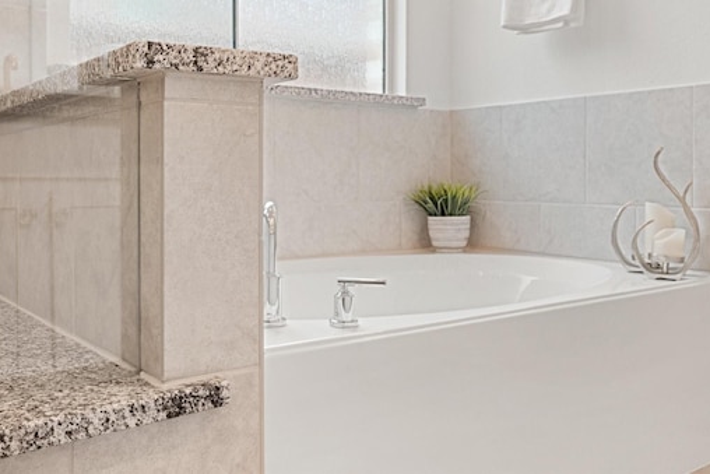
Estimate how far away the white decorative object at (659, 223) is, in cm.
222.7
